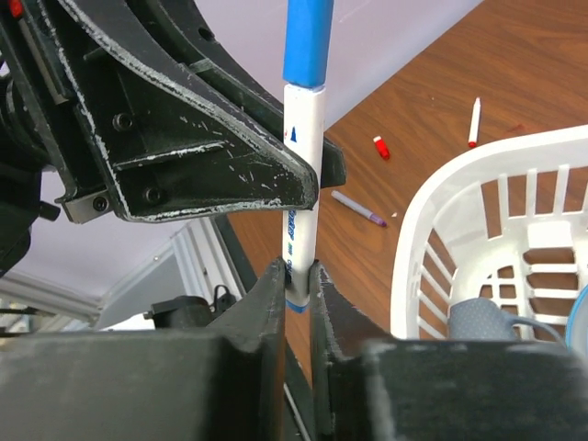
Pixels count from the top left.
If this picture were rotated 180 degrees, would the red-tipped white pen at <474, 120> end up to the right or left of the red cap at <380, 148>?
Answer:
left
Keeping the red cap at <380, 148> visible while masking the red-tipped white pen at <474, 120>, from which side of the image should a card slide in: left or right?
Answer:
right
